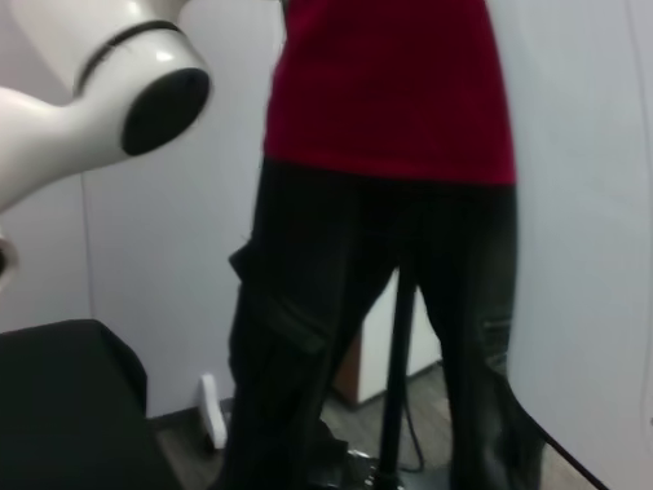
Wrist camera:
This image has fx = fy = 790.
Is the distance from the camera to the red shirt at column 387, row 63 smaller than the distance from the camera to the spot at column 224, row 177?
Yes

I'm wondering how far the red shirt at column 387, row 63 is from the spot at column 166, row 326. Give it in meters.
0.879 meters

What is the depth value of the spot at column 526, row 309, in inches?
14.0 inches

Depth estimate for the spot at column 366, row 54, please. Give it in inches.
33.0 inches

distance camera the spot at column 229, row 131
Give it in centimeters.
144.0 centimeters

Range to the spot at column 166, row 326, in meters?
1.549 meters

